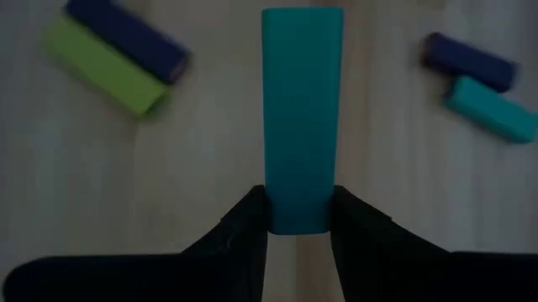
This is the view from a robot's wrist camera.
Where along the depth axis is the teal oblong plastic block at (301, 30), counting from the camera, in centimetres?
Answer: The teal oblong plastic block at (301, 30) sits about 8.1 centimetres away.
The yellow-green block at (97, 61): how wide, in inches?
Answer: Approximately 1.0 inches.
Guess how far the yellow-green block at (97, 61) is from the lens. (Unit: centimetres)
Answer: Depth: 16.5 centimetres.
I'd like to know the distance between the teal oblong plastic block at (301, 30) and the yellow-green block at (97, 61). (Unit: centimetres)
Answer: Roughly 14.3 centimetres in a straight line.
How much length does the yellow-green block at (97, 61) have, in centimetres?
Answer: It's about 7.5 centimetres long.
